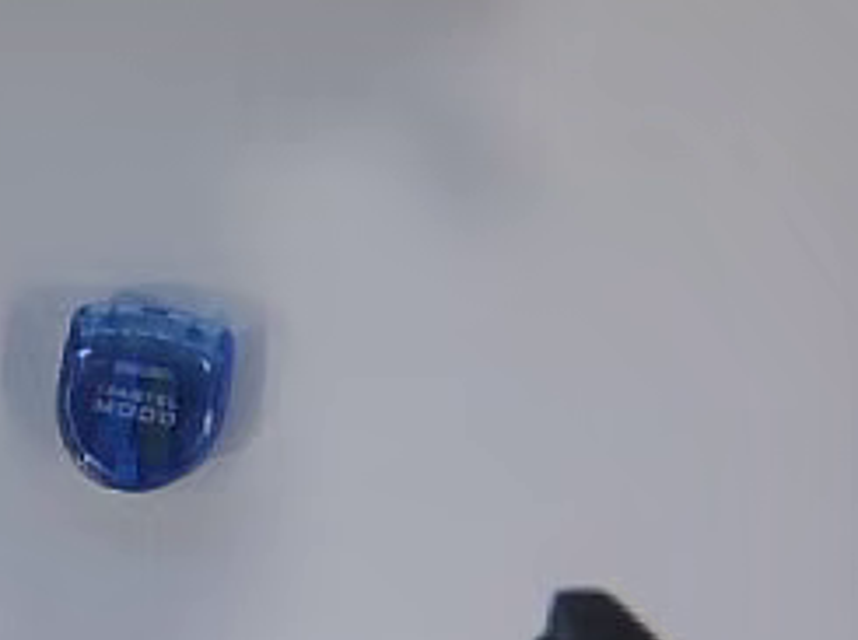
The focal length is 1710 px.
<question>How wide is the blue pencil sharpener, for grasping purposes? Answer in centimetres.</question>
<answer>4 cm</answer>
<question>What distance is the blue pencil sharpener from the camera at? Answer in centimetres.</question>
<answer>37 cm</answer>
